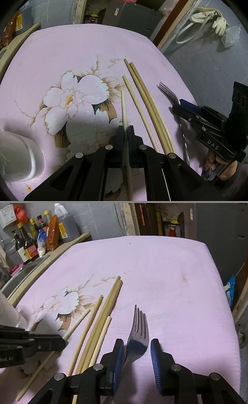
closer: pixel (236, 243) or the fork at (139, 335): the fork at (139, 335)
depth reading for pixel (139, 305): 173 mm
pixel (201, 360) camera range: 100 mm
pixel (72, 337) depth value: 167 mm
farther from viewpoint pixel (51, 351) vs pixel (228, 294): pixel (228, 294)
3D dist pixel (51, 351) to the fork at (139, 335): 127 mm
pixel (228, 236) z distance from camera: 637 mm
